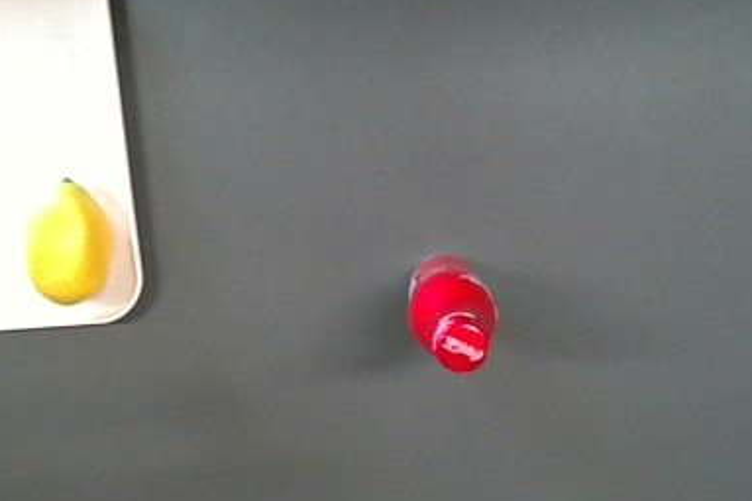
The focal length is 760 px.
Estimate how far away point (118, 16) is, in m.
0.52
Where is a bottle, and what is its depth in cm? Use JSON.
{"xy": [452, 311], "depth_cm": 38.9}
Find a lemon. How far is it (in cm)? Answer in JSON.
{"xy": [71, 234], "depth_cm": 50.2}
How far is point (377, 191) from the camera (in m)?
0.54
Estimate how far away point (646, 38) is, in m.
0.53
